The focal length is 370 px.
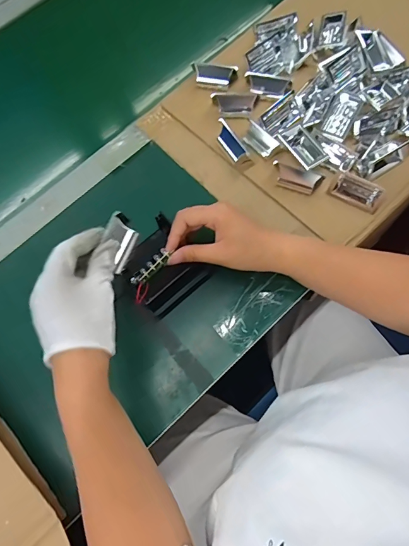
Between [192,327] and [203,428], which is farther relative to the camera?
[203,428]

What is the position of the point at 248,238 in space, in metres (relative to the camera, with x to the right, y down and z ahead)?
(0.046, -0.036, 0.382)

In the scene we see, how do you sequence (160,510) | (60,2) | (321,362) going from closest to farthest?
(160,510) < (321,362) < (60,2)

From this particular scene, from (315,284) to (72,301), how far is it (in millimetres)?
259

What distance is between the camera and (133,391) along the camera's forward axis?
47.1cm

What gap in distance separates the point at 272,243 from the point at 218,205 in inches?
2.80

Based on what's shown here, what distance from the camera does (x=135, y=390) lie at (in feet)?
1.550

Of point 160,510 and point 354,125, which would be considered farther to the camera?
point 354,125

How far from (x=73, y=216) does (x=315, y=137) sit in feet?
1.106

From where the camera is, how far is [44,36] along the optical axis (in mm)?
874

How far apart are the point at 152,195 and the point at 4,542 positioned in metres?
0.582

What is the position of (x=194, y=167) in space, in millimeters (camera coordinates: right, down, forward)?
(-14, -143, 501)

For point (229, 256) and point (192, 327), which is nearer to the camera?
point (229, 256)

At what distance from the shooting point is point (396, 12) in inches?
25.74

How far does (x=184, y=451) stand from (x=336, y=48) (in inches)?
25.47

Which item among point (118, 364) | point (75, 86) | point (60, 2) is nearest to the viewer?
point (118, 364)

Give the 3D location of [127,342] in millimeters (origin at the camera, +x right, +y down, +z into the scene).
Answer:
(-98, 88, 469)

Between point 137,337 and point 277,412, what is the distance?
7.85 inches

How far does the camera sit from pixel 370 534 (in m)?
0.212

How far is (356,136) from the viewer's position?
48.4 cm

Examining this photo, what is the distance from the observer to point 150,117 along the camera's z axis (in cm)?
52.8

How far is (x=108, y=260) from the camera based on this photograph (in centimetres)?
34.5

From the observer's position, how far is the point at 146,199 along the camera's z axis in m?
0.504
